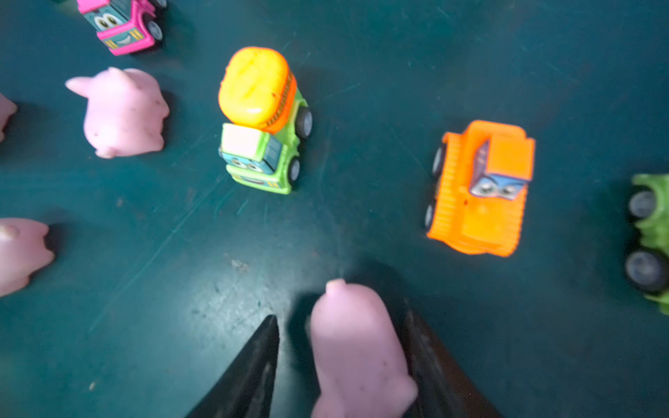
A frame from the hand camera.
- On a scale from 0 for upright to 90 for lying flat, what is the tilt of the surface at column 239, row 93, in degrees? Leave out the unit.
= 87
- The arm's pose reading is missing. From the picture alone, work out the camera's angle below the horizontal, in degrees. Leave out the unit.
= 78
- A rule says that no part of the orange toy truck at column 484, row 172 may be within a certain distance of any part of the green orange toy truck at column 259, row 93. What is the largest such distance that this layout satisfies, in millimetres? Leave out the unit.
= 57
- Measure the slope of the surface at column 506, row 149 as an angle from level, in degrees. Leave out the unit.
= 1
